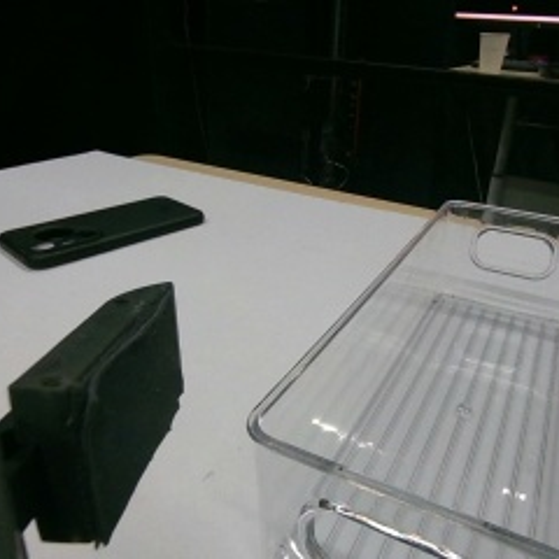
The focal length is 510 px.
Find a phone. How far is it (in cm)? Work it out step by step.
Pixel: (54, 243)
Opposite edges: (8, 253), (199, 209)
Size in pixels = sqrt((199 - 8)^2 + (253 - 209)^2) = 196 px
Real size: about 16.4 cm
Depth = focal length * real size / size in pixels = 510 * 16.4 / 196 = 42.7 cm
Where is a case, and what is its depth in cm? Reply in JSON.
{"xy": [434, 457], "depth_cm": 23.4}
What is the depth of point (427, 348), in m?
0.315
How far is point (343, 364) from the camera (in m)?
0.211
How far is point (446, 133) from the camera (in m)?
1.890
